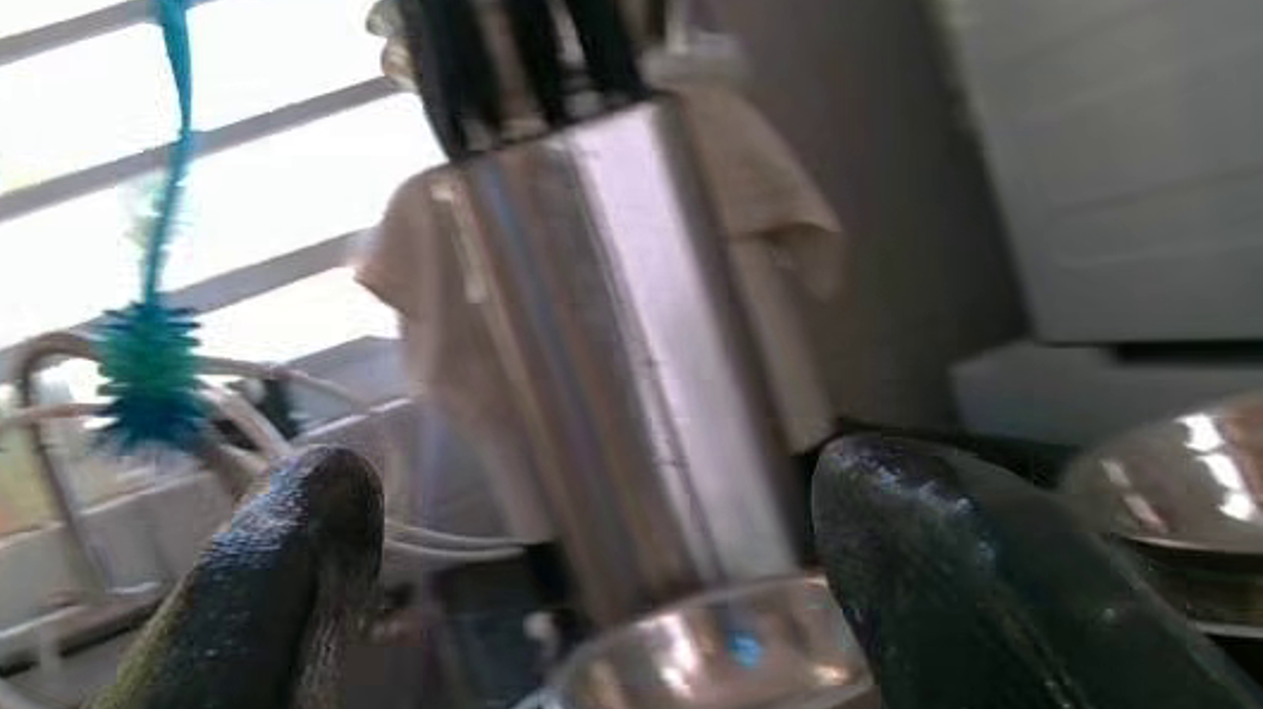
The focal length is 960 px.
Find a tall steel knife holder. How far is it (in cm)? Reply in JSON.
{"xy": [598, 273], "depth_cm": 38.4}
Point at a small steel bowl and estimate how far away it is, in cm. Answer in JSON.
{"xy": [741, 681], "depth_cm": 31.4}
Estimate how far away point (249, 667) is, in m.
0.064
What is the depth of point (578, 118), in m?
0.389
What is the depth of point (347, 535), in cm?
8.7
